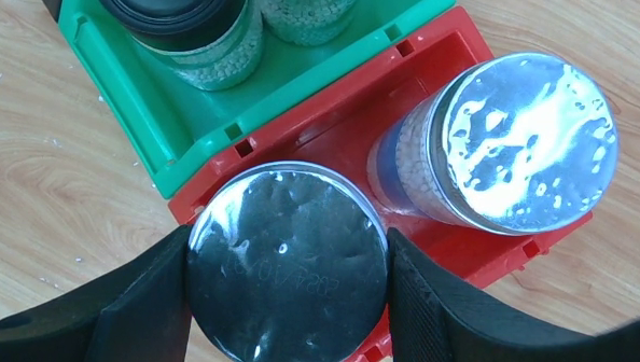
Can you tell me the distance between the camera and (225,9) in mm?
190

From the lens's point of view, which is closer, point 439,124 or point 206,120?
point 439,124

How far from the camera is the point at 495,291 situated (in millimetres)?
296

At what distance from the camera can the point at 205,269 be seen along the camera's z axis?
0.400 feet

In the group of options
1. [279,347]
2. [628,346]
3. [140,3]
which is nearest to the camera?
[628,346]

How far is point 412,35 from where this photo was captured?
0.717 ft

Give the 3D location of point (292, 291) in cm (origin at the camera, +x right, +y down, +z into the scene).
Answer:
(-0.7, 2.9, 12.1)

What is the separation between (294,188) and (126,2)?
0.119 meters

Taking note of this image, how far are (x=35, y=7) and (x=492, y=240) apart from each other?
1.025 ft

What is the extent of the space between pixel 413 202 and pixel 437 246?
9.3 centimetres

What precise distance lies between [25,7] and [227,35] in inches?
6.88

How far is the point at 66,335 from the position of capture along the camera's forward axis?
68 millimetres

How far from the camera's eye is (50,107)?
0.290 meters

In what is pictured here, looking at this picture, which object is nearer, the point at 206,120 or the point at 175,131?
the point at 175,131

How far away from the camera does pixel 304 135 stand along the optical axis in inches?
9.51

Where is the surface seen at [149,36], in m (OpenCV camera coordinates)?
(-0.071, -0.060, 0.189)

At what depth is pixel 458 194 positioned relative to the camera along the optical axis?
144 mm
